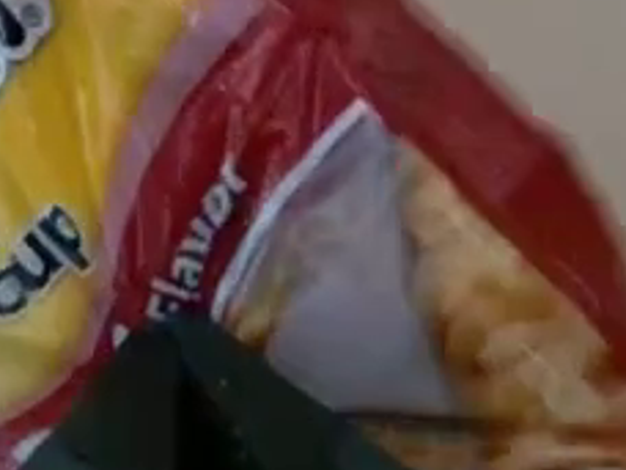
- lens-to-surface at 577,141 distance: 11 cm
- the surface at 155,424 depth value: 7 cm
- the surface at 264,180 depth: 10 cm
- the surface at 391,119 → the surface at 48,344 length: 5 cm
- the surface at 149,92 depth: 10 cm
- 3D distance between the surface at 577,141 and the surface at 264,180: 4 cm
